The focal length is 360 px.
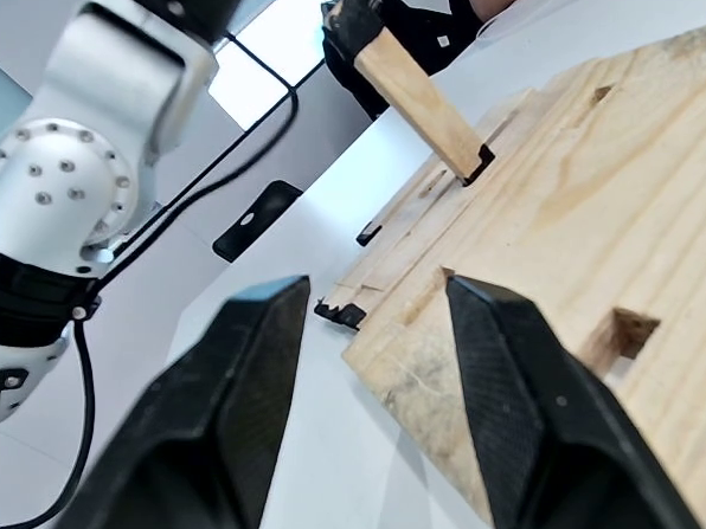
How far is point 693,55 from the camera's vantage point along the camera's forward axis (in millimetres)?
160

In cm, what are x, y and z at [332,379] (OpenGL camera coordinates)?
(-1.3, -7.3, -22.6)

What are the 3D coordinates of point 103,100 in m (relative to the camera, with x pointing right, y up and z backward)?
(-0.116, 0.076, -0.173)

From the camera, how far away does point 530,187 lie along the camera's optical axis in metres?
0.178

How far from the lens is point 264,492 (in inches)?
2.87

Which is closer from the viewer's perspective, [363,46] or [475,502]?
[475,502]

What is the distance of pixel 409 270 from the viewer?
20.5 centimetres

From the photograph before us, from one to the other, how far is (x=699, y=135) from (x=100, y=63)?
0.248 m

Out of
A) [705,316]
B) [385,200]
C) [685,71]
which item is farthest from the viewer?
[385,200]

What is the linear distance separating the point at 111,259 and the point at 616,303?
224 millimetres

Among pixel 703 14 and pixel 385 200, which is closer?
pixel 703 14

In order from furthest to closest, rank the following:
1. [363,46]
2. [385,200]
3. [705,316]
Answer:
[385,200] > [363,46] > [705,316]

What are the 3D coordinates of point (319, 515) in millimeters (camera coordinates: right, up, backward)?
(-15, -112, -158)

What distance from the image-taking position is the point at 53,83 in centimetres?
16.6

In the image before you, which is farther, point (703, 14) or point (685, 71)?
point (703, 14)

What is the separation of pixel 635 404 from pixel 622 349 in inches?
0.98

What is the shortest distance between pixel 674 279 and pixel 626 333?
0.019 m

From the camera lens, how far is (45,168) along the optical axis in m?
0.169

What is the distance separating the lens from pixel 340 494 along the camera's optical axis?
0.159 metres

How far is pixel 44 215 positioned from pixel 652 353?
0.239 meters

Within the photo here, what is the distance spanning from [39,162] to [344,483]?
0.658 ft

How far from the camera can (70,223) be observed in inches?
7.03

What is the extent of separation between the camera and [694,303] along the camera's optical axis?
0.090 meters
